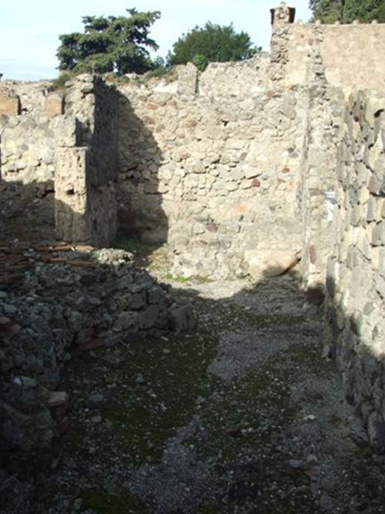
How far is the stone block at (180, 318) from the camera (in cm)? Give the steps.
Endpoints: (181, 305), (181, 332)
Physical size ≈ 27.9 cm
Size in pixels = 332 - 305 = 27 px
Focal length ≈ 610 px
Distance from the camera = focal length * physical size / size in pixels = 610 * 27.9 / 27 = 630.3 cm
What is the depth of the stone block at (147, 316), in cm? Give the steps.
Endpoints: (153, 305), (144, 329)
Physical size ≈ 25.5 cm
Size in pixels = sqrt((153 - 144)^2 + (329 - 305)^2) = 26 px
Distance from the camera = focal length * physical size / size in pixels = 610 * 25.5 / 26 = 598.3 cm
